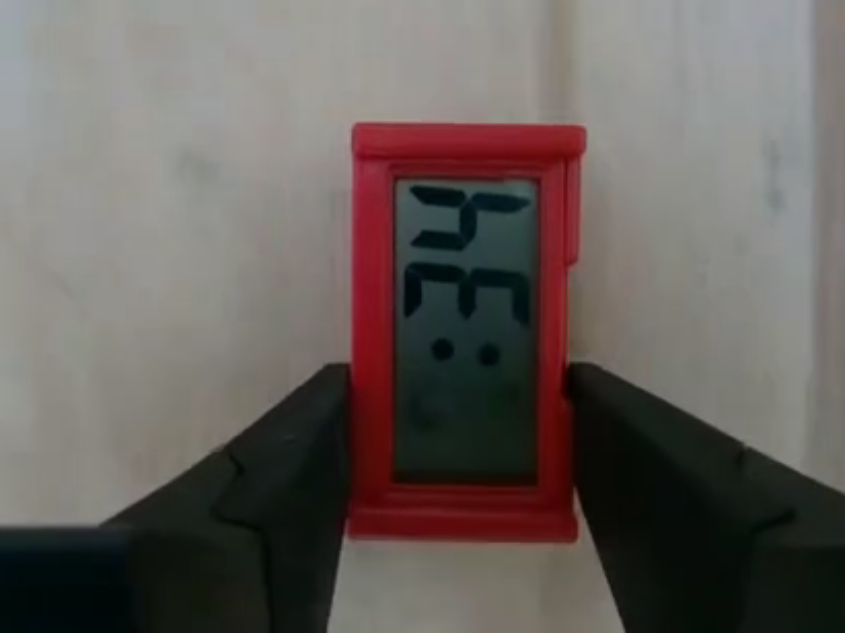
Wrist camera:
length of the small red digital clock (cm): 6
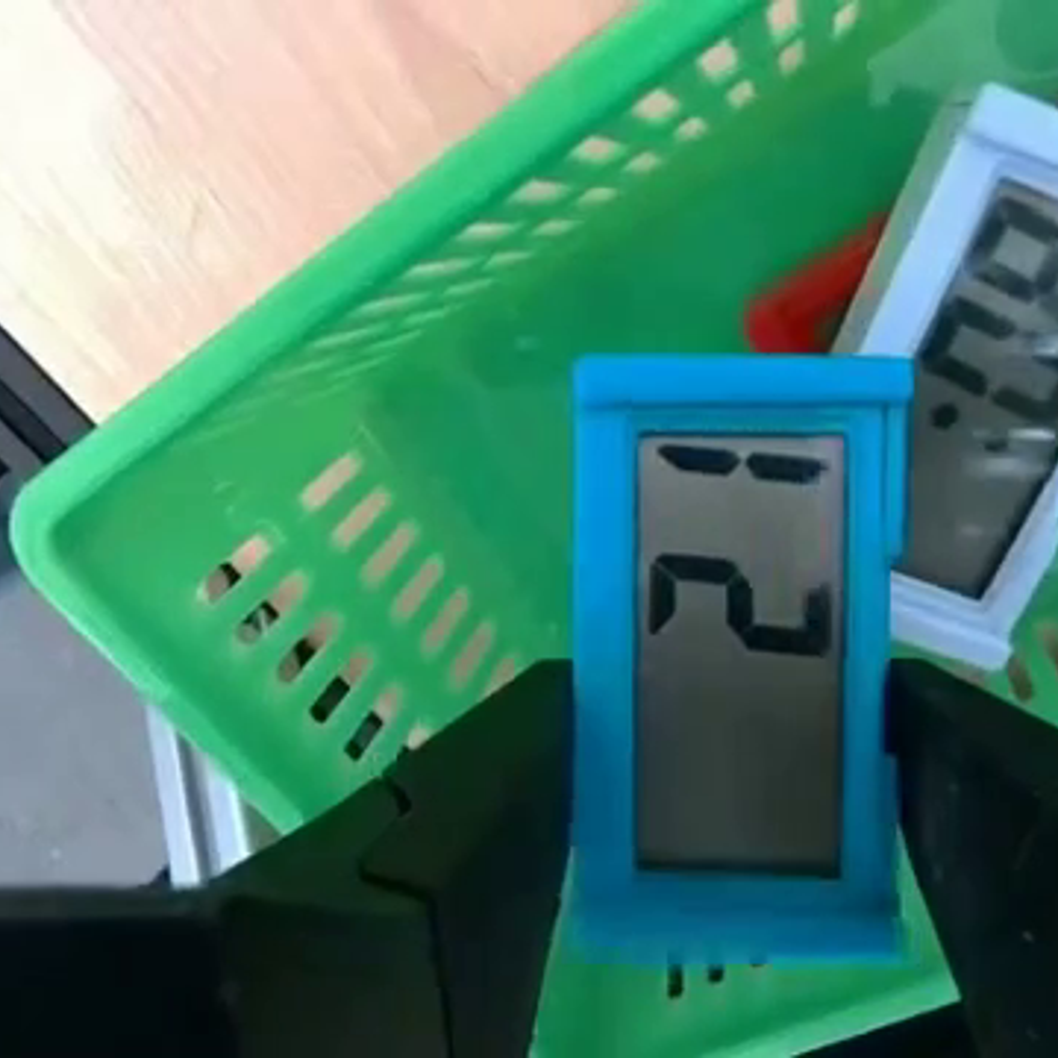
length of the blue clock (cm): 6
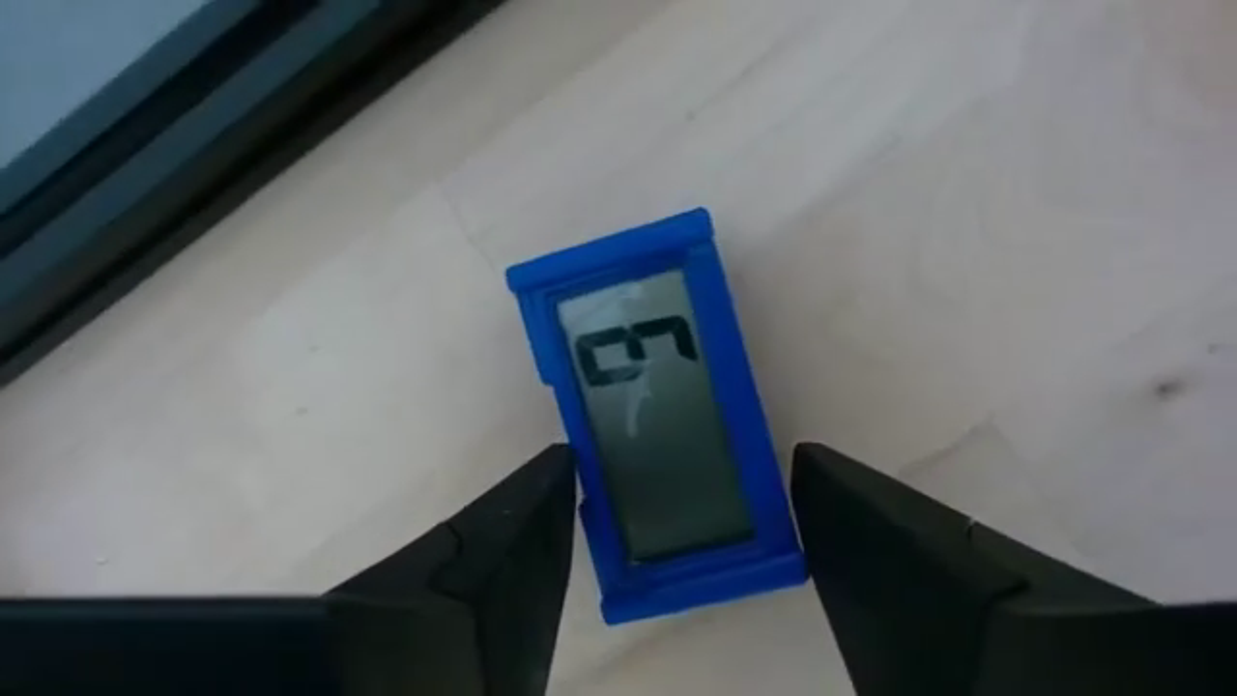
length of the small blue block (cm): 6
